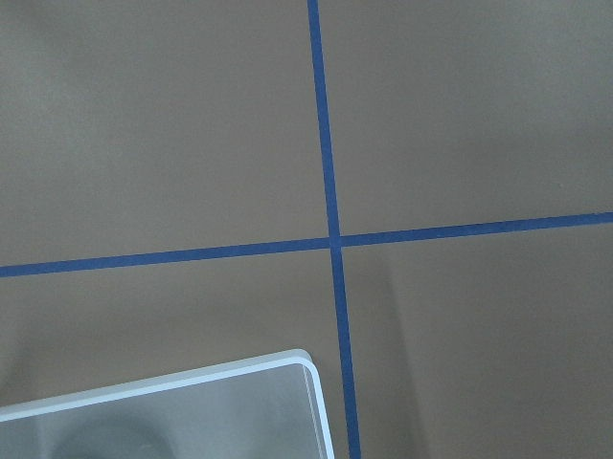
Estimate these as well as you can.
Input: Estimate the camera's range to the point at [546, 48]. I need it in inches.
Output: 16.4 in
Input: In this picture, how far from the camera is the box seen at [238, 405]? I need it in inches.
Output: 15.3 in
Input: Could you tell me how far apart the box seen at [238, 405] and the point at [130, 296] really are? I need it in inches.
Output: 5.4 in
